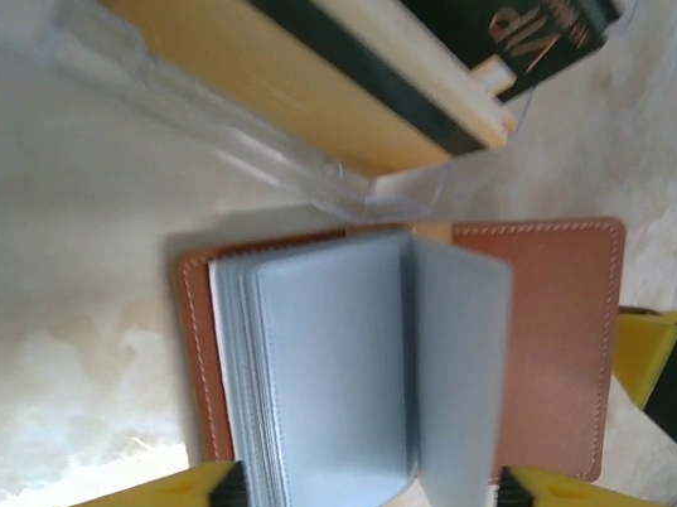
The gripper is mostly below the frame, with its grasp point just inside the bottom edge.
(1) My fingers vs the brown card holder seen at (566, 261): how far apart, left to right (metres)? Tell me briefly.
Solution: Probably 0.066 meters to the right.
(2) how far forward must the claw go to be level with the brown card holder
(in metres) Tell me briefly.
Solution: About 0.089 meters, forward only.
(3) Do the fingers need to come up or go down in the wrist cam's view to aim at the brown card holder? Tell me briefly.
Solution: Direction: up.
